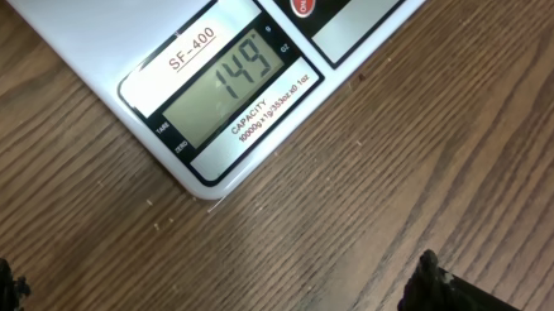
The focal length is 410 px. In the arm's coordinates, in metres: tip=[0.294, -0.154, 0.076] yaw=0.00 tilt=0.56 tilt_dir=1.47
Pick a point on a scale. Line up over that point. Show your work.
Scale: at (211, 33)
Going straight down, the gripper lands at: (203, 233)
Error right in the picture ~ 0.001 m
Error up in the picture ~ 0.083 m
Picture right, in the arm's axes = (cos(yaw), sin(yaw)) = (cos(0.00), sin(0.00)) = (1.000, 0.000)
Picture up, in the arm's axes = (-sin(yaw), cos(yaw)) = (0.000, 1.000)
Move = error right * picture right + error up * picture up = 0.001 * (1.000, 0.000) + 0.083 * (0.000, 1.000) = (0.001, 0.083) m
New position = tip + move = (0.294, -0.154) + (0.001, 0.083) = (0.295, -0.071) m
Length of the move = sqrt(0.001**2 + 0.083**2) = 0.083 m
Lined up before moving (within 0.02 m)? 0.083 >= 0.02, so no
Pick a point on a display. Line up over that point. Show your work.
Display: at (243, 71)
Going straight down, the gripper lands at: (203, 233)
Error right in the picture ~ 0.014 m
Error up in the picture ~ 0.068 m
Picture right, in the arm's axes = (cos(yaw), sin(yaw)) = (cos(0.00), sin(0.00)) = (1.000, 0.000)
Picture up, in the arm's axes = (-sin(yaw), cos(yaw)) = (0.000, 1.000)
Move = error right * picture right + error up * picture up = 0.014 * (1.000, 0.000) + 0.068 * (0.000, 1.000) = (0.014, 0.068) m
New position = tip + move = (0.294, -0.154) + (0.014, 0.068) = (0.308, -0.086) m
Length of the move = sqrt(0.014**2 + 0.068**2) = 0.069 m
Lined up before moving (within 0.02 m)? 0.069 >= 0.02, so no
